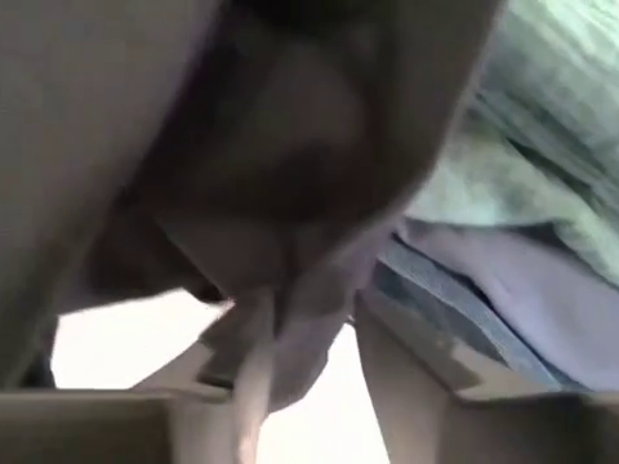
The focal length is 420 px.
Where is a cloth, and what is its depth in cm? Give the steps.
Pixel: (569, 313)
Opposite edges: (523, 338), (573, 260)
Size in the image = √((573 − 523)² + (338 − 260)²) = 93 px
Physical size ≈ 3.5 cm
Distance = focal length × physical size / size in the image = 420 × 3.5 / 93 = 15.8 cm
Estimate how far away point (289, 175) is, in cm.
11.4
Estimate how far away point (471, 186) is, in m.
0.136
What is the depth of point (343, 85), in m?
0.106
